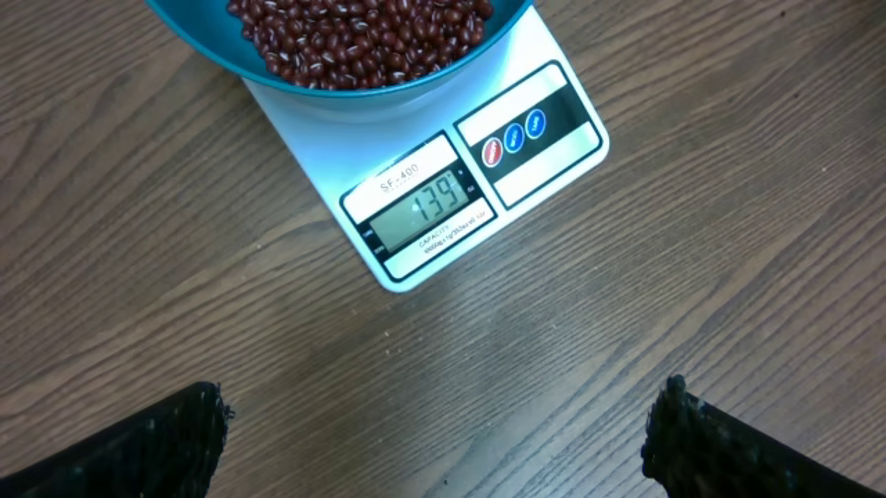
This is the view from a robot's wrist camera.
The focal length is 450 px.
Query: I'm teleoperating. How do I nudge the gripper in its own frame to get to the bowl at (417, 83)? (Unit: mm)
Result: Go 9 millimetres left, 55 millimetres up and 104 millimetres forward.
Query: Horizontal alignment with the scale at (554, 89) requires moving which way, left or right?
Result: Confirmed: right.
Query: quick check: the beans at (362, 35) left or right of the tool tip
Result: Confirmed: left.
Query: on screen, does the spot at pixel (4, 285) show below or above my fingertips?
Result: In the frame, the spot at pixel (4, 285) is above the fingertips.
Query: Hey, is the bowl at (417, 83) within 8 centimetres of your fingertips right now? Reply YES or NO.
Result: NO
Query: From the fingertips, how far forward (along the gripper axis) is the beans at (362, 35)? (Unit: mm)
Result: 151 millimetres more.
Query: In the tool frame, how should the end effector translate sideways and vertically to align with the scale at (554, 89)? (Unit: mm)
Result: Go 61 millimetres right and 43 millimetres up.
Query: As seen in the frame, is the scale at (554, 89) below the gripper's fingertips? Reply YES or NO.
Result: NO.
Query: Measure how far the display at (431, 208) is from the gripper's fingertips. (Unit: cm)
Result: 16.3 centimetres, roughly.
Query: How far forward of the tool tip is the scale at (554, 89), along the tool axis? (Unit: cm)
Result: Estimated 19.1 centimetres.
